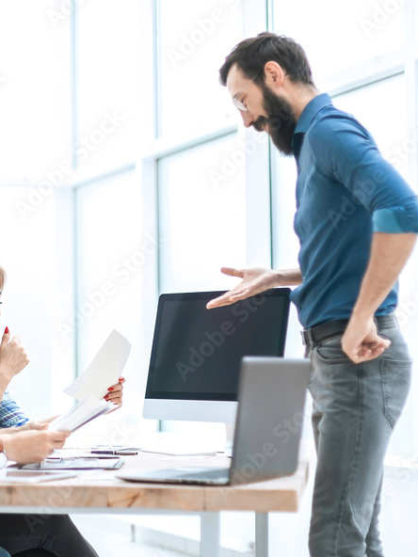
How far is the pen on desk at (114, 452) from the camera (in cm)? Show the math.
Endpoints: (90, 452), (138, 452)
Real span ≈ 12.2 cm
Span in pixels = 138 − 90 = 48 px
Focal length ≈ 1680 px
Distance = focal length × real span ÷ span in pixels = 1680 × 12.2 ÷ 48 = 427.0 cm
